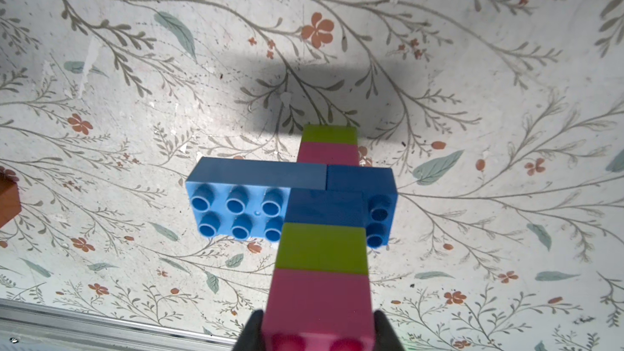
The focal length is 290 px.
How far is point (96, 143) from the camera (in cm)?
19.2
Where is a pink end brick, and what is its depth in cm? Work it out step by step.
Position in the image: (326, 153)
Edge pixels: (298, 151), (359, 155)
Span in pixels = √((359 - 298)² + (155 - 151)²) = 61 px
Actual span ≈ 3.2 cm
Distance from the camera = focal length · actual span / span in pixels = 290 · 3.2 / 61 = 15.2 cm
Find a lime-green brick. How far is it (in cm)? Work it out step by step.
Position in the image: (318, 248)
Edge pixels: (279, 245), (366, 251)
Span in pixels = √((366 - 279)² + (251 - 245)²) = 87 px
Actual span ≈ 3.1 cm
Distance from the camera = focal length · actual span / span in pixels = 290 · 3.1 / 87 = 10.3 cm
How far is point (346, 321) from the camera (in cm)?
8.3
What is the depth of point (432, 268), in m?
0.236
